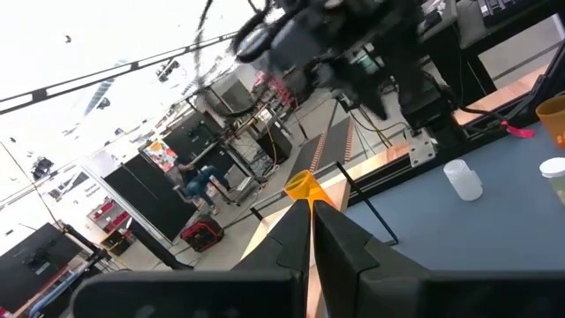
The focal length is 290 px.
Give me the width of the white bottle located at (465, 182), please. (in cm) 3.7
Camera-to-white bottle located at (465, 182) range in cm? 42.5
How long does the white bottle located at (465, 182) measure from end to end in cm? 6.9
